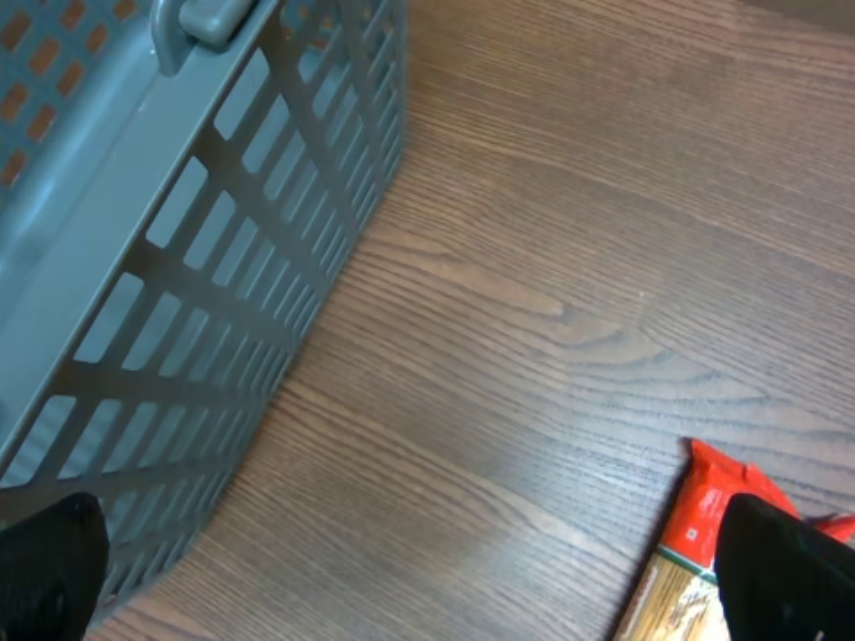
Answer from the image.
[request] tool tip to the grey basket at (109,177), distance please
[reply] Approximately 10.7 cm.
